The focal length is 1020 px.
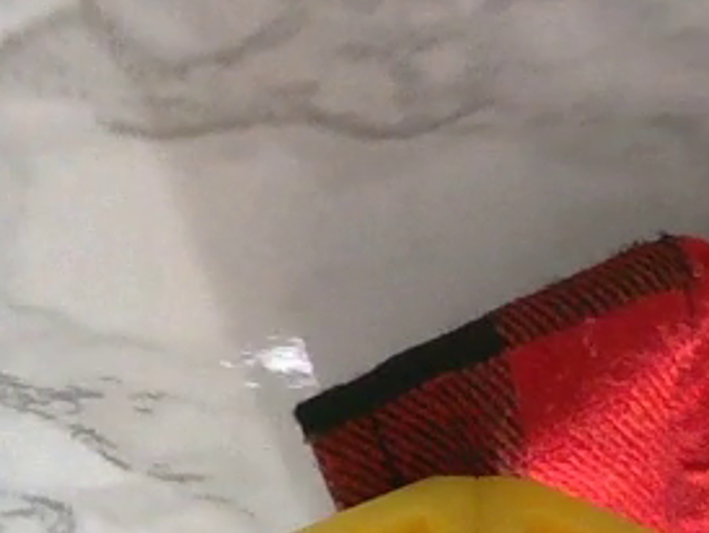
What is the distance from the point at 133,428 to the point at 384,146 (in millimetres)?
44

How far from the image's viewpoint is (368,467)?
105mm

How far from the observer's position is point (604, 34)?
4.36 inches

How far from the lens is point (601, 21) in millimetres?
110

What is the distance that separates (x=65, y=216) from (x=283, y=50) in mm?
29

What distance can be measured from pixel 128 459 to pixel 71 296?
0.02 m

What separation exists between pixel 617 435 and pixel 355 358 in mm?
32

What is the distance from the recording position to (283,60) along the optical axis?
0.11 m

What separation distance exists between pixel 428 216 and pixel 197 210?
1.01 inches

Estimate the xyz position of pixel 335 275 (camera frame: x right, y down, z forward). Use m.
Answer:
(-0.002, 0.001, 0.117)

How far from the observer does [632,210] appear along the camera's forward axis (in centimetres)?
11.9

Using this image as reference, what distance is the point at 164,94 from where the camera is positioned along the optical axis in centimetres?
10.7

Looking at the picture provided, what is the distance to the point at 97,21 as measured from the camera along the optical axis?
10.3cm

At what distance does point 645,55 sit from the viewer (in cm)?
11.2

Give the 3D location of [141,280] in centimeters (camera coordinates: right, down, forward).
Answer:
(-2.3, 0.1, 11.4)

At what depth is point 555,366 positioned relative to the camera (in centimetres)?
10.7

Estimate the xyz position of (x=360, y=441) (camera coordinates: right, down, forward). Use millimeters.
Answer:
(1, 17, 103)

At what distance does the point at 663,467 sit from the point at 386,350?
0.04 meters
